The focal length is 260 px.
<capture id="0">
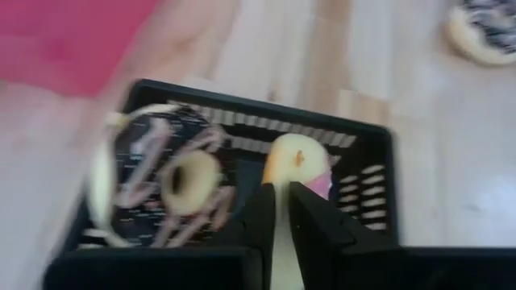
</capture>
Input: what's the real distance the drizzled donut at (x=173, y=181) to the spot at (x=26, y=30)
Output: It comes to 8.5 inches.
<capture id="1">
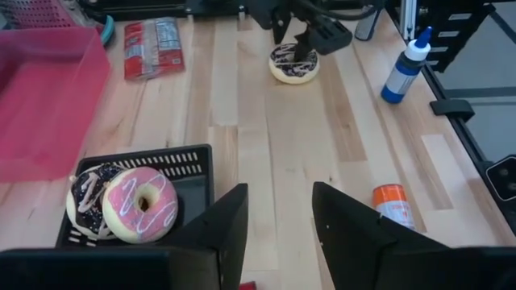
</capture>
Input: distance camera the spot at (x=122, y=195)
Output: It's roughly 10.3 inches from the lens.
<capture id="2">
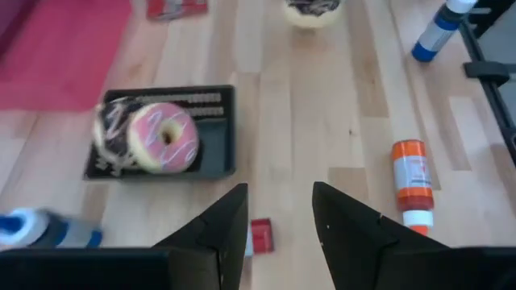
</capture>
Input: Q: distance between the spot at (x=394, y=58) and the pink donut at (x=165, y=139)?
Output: Just about 13.9 inches.
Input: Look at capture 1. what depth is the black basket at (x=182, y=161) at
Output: Roughly 12.7 inches from the viewpoint.
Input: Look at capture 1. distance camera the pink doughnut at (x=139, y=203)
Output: The camera is 10.8 inches from the pink doughnut at (x=139, y=203).
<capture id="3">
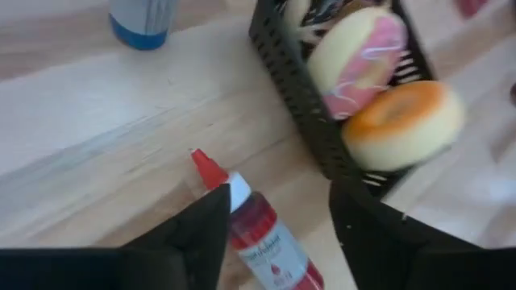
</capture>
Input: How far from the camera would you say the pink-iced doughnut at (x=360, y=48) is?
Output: 5.9 inches, roughly.
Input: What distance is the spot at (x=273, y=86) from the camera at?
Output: Looks like 8.0 inches.
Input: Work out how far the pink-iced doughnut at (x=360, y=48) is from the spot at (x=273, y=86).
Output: About 2.8 inches.
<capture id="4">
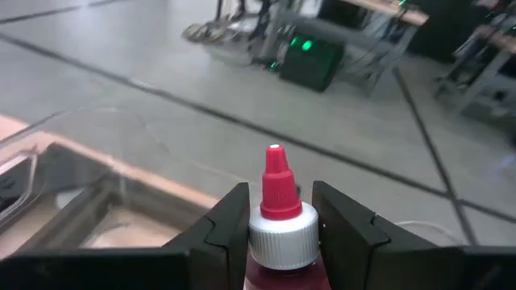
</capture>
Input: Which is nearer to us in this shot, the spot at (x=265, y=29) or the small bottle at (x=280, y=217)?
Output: The small bottle at (x=280, y=217) is the nearer one.
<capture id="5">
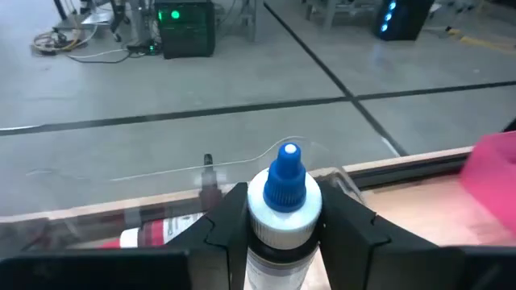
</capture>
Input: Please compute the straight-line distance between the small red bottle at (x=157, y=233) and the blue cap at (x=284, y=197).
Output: Around 7.5 inches, point to point.
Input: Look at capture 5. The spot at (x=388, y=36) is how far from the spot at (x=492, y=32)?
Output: It's about 68.9 inches.
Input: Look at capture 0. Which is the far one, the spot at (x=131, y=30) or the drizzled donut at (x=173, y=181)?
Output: The spot at (x=131, y=30), by depth.
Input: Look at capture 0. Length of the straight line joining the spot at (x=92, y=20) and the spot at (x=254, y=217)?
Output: Roughly 10.0 inches in a straight line.
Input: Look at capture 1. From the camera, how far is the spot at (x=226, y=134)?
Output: 15.3 inches from the camera.
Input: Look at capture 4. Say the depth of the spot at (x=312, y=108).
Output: I'd say 95.2 inches.
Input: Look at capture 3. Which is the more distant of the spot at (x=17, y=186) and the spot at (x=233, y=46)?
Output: The farther one is the spot at (x=233, y=46).
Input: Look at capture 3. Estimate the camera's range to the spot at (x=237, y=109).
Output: Estimated at 7.4 inches.
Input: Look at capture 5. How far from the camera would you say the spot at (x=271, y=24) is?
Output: 138.0 inches or so.
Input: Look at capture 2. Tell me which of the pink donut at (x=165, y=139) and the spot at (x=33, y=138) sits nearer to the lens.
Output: Going with the pink donut at (x=165, y=139).
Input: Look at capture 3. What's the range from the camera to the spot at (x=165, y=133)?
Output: Depth: 6.6 inches.
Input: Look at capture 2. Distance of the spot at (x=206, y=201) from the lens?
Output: I'd estimate 12.1 inches.
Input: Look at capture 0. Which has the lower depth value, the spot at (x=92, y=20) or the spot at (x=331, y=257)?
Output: the spot at (x=331, y=257)
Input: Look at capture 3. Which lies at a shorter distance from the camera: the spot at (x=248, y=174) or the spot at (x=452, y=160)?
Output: The spot at (x=248, y=174), by the look of it.
